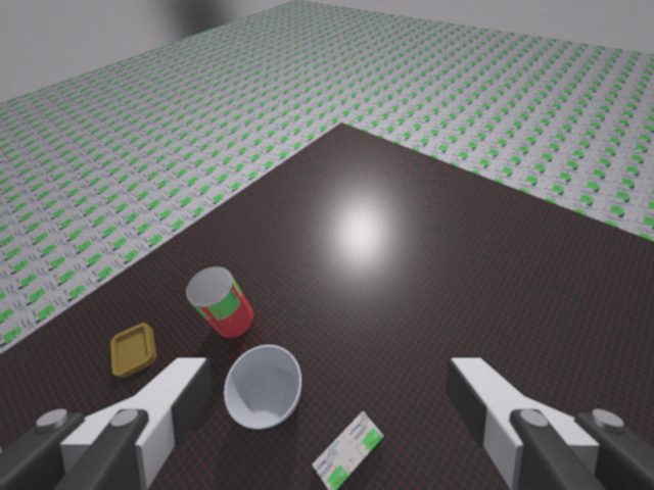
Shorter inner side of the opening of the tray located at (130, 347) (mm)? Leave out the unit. 48
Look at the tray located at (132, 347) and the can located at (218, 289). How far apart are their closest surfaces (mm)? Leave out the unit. 101
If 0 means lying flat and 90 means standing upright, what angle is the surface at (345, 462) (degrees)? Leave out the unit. 0
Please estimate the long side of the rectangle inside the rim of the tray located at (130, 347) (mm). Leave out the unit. 62
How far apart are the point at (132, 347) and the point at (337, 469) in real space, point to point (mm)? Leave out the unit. 377
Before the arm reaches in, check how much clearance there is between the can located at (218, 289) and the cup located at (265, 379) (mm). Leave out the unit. 64
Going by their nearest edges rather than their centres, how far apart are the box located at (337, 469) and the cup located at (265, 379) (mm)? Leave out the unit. 60
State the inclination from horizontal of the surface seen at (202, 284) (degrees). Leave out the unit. 0
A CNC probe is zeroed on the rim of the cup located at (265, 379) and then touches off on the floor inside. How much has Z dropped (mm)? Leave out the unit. 63
